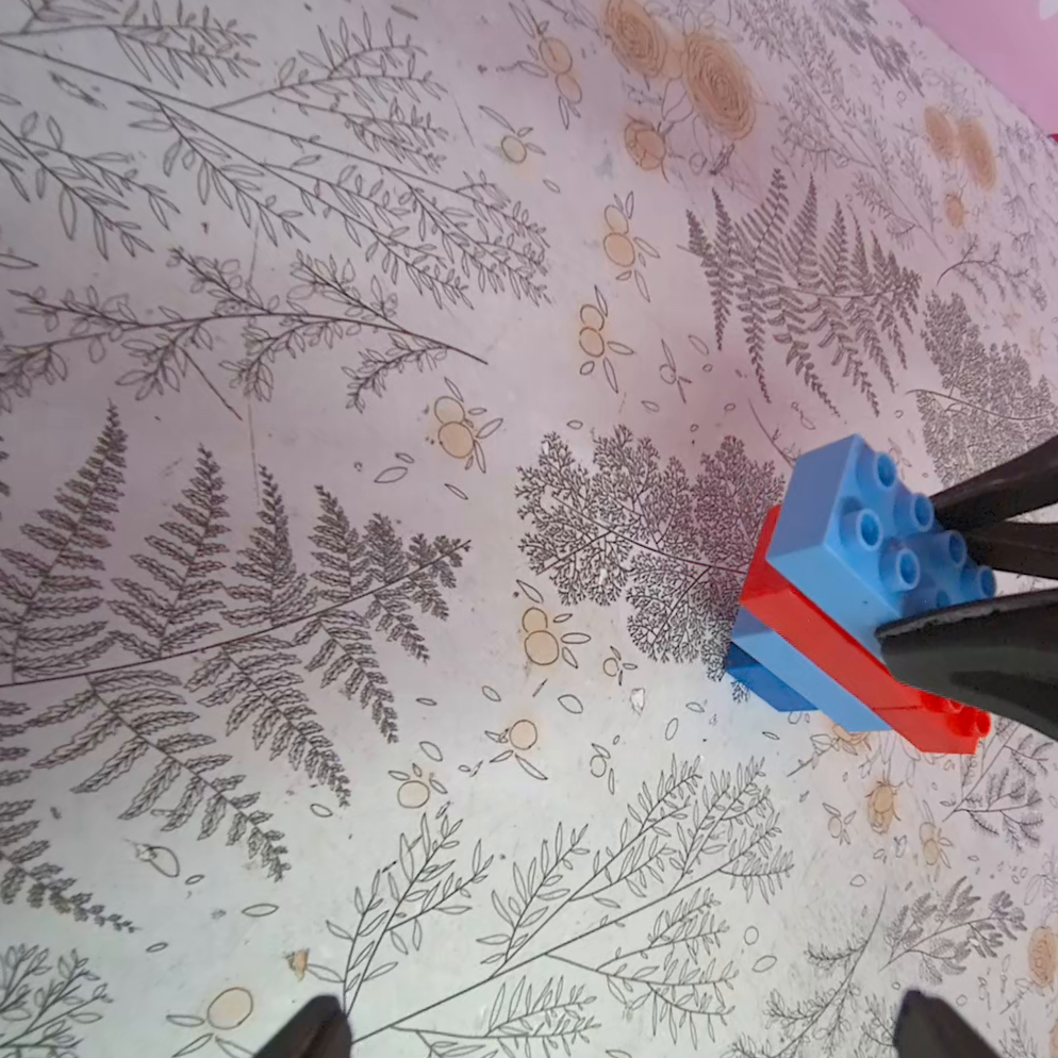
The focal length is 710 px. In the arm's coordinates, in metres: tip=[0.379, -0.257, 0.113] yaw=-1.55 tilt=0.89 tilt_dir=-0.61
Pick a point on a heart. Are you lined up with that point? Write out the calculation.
Heart: at (827, 617)
Where the gripper would land if it went straight down: (394, 910)
Gap right in the image: about 0.089 m
Gap up in the image: about 0.068 m
Image right, in the arm's axes = (cos(yaw), sin(yaw)) = (cos(-1.55), sin(-1.55)) = (0.021, -1.000)
Image up, in the arm's axes = (-sin(yaw), cos(yaw)) = (1.000, 0.021)
Move = gap right * image right + gap up * image up = 0.089 * (0.021, -1.000) + 0.068 * (1.000, 0.021) = (0.070, -0.088) m
New position = tip + move = (0.379, -0.257) + (0.070, -0.088) = (0.449, -0.345) m
Distance to move = sqrt(0.070^2 + (-0.088)^2) = 0.112 m
Lined up (within 0.02 m)? 0.112 >= 0.02, so no
